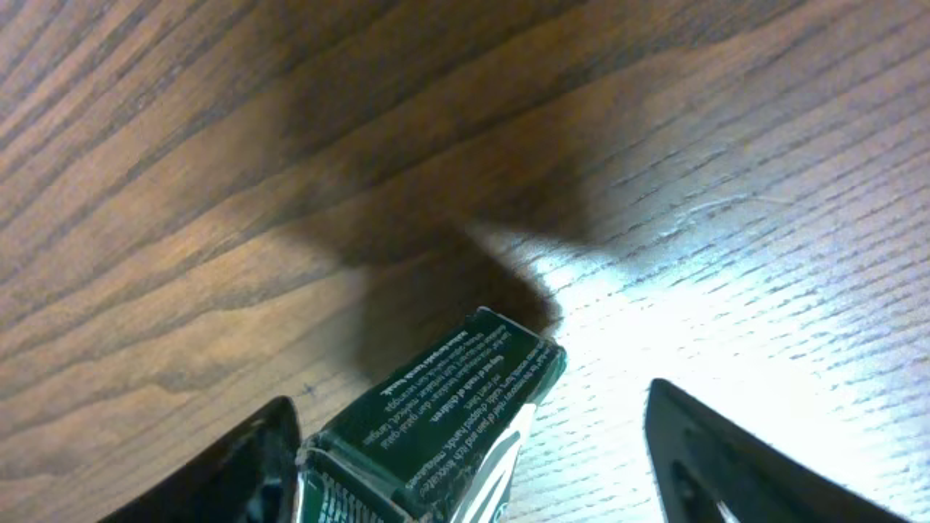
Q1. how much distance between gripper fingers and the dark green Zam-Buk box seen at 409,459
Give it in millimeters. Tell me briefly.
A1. Close to 20 millimeters.

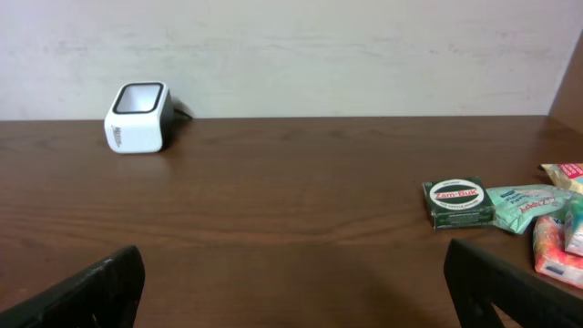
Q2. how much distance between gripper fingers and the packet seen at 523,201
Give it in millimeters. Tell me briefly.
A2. Close to 365 millimeters.

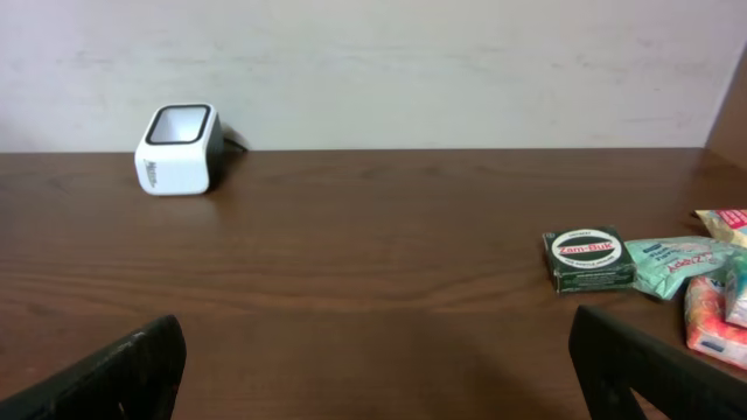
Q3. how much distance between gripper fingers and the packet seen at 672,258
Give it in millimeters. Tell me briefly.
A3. Close to 363 millimeters.

